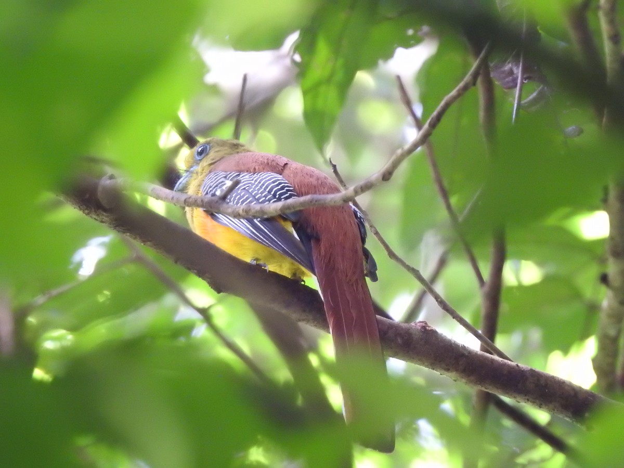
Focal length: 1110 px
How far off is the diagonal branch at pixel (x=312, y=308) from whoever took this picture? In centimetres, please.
71.4 centimetres
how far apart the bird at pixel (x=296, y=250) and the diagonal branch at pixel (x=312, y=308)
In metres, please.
0.049 metres
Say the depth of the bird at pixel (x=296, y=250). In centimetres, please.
74.4 centimetres
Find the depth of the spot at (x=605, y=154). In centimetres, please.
33.3 centimetres
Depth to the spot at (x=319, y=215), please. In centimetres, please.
77.8 centimetres
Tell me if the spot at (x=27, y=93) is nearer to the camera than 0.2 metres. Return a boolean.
False
